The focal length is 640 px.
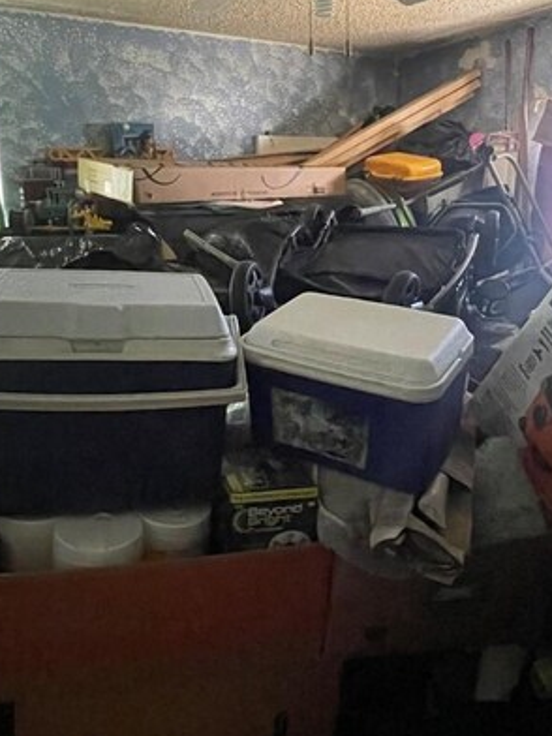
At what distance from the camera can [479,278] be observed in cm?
199

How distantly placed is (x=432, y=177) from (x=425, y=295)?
45.6 inches

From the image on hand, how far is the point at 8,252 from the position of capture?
6.65 ft

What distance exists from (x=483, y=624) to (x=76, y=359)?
777 millimetres

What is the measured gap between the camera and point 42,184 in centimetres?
254

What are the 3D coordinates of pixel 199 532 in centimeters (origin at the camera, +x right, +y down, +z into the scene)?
(-11, 23, 96)

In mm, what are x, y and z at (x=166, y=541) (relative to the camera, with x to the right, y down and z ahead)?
(-158, 241, 946)

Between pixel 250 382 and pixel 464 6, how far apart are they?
2.54m

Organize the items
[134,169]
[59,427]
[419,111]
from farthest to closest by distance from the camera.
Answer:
1. [419,111]
2. [134,169]
3. [59,427]

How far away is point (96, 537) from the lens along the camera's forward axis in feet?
3.03

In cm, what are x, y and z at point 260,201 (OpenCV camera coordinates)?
(-7, -71, 264)

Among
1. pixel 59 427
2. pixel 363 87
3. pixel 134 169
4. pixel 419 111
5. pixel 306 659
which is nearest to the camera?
pixel 59 427

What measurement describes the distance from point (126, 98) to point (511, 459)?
271 cm

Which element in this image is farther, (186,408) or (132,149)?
(132,149)

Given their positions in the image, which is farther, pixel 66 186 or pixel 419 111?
pixel 419 111

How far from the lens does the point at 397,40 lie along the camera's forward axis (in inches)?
131

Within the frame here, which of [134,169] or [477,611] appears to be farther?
[134,169]

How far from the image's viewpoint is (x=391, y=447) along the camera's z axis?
927 mm

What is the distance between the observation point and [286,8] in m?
2.67

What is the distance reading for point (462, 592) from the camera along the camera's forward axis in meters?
1.02

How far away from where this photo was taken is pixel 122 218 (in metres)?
2.29

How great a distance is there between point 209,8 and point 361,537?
1.70 m

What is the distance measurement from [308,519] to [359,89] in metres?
3.40
